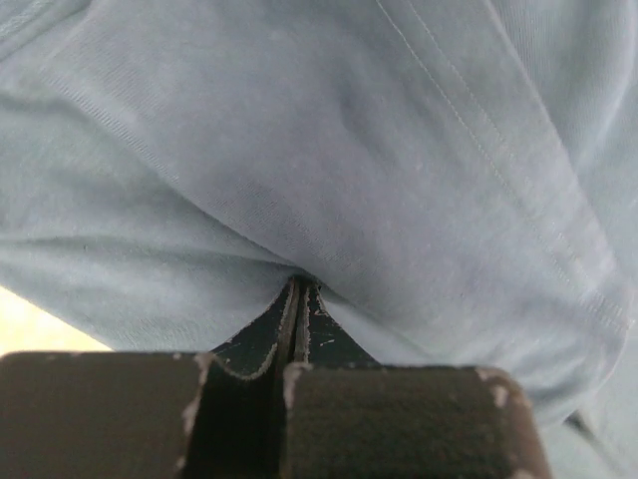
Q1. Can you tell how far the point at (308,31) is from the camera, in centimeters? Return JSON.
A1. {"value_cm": 11.1}

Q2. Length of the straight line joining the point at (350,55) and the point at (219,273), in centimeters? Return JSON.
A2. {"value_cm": 8.3}

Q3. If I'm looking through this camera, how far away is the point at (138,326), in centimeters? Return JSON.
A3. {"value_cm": 14.2}

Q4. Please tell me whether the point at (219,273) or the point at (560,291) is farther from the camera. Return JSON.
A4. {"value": "point at (560,291)"}

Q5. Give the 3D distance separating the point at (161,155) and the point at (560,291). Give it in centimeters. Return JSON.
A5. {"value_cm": 16.1}

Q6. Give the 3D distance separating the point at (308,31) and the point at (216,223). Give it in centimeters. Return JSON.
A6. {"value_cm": 6.5}

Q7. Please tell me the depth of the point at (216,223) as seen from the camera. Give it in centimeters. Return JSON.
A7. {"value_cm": 12.9}

